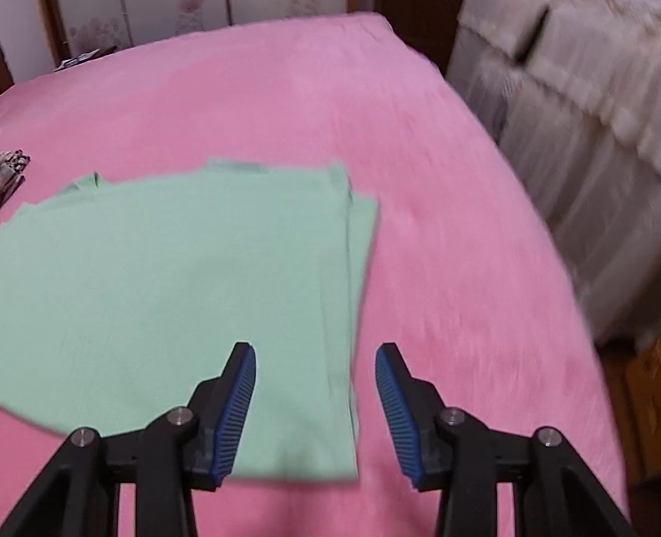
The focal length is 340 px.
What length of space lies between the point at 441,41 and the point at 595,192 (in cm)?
224.0

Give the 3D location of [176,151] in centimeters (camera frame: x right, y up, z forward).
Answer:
(-20.3, 15.5, 39.5)

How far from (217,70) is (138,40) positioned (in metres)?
1.719

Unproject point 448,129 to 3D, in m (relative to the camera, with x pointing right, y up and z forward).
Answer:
(0.156, 0.179, 0.397)

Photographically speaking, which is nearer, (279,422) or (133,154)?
(279,422)

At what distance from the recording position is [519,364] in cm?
21.0

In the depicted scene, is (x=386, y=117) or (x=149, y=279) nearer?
(x=149, y=279)

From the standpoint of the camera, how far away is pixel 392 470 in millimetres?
173

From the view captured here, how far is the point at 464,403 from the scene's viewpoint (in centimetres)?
19.5

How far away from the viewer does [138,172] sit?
0.372 metres

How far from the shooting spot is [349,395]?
20.1cm

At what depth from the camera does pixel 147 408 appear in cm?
19.3

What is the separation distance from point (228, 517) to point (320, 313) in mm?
151

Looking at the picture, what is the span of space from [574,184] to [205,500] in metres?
0.980

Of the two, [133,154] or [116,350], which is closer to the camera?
[116,350]

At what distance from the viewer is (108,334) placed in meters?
0.227

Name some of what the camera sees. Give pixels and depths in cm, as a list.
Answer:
- green garment [158,280]: 25.9 cm
- pink bedspread [214,102]: 49.5 cm

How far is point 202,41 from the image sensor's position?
90.5cm
